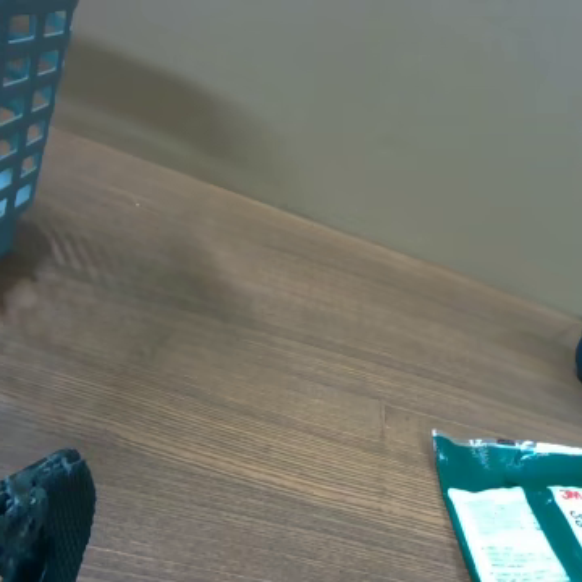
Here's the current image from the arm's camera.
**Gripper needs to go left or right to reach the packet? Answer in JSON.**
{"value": "right"}

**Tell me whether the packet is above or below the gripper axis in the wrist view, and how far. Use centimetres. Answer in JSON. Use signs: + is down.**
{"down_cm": 21.7}

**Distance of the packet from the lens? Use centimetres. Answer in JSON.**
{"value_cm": 34.6}

